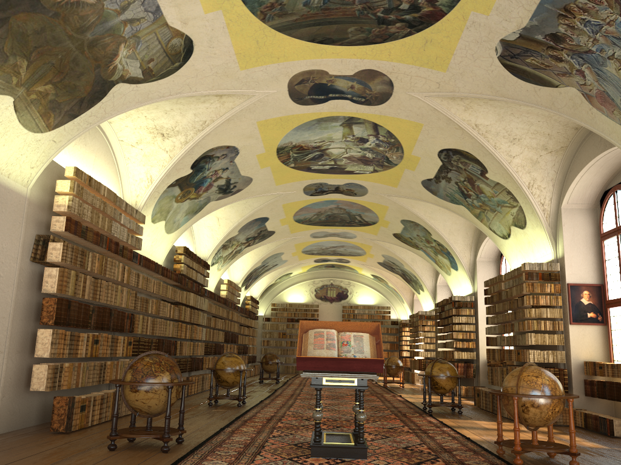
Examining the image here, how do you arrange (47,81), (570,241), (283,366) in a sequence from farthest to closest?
(283,366) > (570,241) > (47,81)

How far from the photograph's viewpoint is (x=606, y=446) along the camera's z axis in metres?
9.57

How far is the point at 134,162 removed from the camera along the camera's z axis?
44.8 ft

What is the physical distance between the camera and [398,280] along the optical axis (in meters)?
36.2

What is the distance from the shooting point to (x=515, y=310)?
1470 cm

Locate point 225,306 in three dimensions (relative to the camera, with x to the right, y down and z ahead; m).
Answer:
(-4.10, 3.06, 25.90)

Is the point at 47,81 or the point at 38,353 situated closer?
the point at 47,81

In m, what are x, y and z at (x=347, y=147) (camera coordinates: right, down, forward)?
(1.11, -2.85, 15.96)

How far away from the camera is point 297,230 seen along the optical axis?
26.2 m

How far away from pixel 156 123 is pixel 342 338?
7659mm

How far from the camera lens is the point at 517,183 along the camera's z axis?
13.6 m

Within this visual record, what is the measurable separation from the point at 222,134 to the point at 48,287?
593cm

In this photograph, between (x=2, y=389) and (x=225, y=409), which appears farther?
(x=225, y=409)

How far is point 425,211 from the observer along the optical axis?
20.3m

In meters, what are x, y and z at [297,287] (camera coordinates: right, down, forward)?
(-0.95, 3.21, 39.17)

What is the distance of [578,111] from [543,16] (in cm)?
220

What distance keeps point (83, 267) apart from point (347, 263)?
87.5 ft

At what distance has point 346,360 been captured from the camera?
764 cm

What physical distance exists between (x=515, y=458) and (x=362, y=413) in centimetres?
224

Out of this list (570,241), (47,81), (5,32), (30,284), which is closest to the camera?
(5,32)

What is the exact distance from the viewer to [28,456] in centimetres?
725

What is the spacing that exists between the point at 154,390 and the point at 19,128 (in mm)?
4750

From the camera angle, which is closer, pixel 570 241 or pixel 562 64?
pixel 562 64
